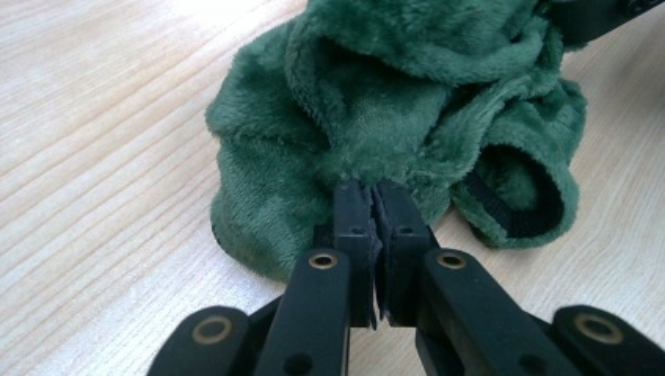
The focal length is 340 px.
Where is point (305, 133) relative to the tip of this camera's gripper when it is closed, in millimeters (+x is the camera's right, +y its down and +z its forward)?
(-19, -20, 1)

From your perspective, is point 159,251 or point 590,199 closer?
point 159,251

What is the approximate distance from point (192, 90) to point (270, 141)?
8.1 cm

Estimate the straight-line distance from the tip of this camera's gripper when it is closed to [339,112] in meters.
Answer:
0.032

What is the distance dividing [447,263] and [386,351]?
0.080m

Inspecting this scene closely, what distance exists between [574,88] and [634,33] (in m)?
0.105

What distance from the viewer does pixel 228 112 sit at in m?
0.106

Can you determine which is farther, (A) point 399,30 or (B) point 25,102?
(B) point 25,102

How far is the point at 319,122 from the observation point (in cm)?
11.6

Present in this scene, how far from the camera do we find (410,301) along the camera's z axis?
0.076 m

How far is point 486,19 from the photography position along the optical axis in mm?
121

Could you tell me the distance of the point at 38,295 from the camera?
12.7 centimetres

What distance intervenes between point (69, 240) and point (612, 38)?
307 millimetres

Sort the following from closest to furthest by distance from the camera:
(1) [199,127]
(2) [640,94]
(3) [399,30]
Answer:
(3) [399,30], (1) [199,127], (2) [640,94]

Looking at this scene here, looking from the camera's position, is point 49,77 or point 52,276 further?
point 49,77

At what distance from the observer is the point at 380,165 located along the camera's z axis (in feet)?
0.336

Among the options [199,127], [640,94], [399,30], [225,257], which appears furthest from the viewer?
[640,94]

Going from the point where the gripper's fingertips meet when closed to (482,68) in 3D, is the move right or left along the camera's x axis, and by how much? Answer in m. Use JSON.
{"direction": "right", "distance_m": 0.045}

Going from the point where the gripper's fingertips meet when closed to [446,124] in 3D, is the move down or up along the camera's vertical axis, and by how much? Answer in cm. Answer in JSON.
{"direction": "up", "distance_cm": 2.6}

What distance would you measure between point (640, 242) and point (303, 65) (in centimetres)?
17.2

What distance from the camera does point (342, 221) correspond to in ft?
0.263

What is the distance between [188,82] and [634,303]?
22.8 cm

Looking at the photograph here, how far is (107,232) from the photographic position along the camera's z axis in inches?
5.45

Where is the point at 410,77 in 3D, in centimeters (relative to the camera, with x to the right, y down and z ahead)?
(2.9, -4.1, 12.7)

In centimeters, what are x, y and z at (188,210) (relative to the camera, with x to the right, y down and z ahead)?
(-6.1, 1.0, 14.5)

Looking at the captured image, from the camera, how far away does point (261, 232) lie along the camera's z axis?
3.84 inches

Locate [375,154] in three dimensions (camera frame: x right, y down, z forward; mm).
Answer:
(13, -10, 103)
